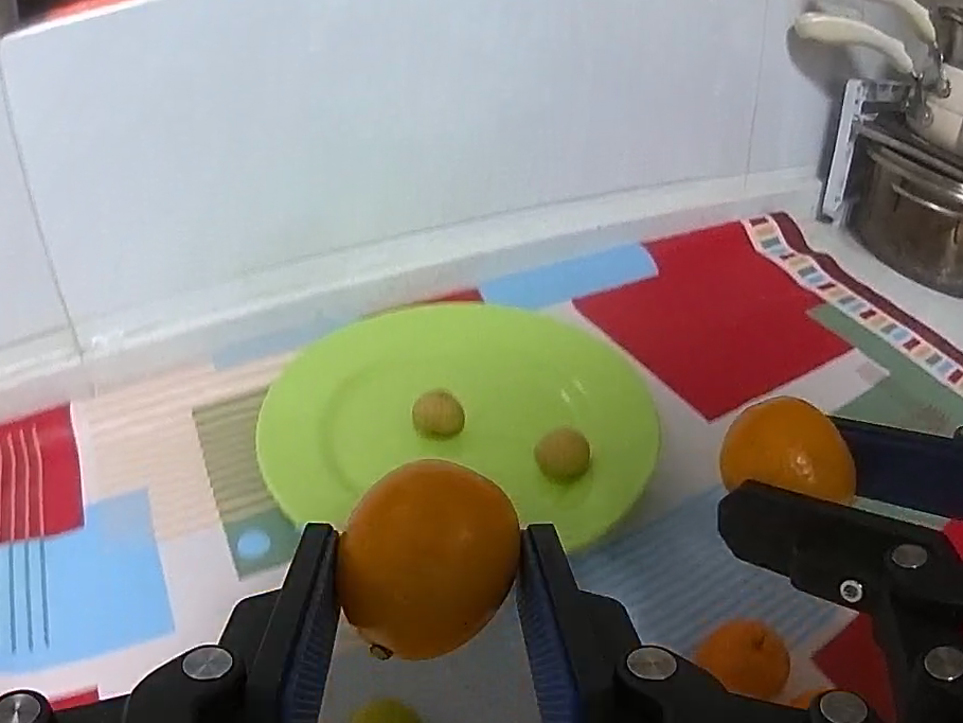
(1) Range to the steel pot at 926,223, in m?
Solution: Its depth is about 0.467 meters.
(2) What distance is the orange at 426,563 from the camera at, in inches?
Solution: Maybe 4.1 inches.
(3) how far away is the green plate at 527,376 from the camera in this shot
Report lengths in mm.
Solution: 393 millimeters from the camera.
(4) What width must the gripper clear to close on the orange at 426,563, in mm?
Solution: It measures about 30 millimeters.
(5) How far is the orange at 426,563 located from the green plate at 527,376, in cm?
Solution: I get 29.8 centimeters.
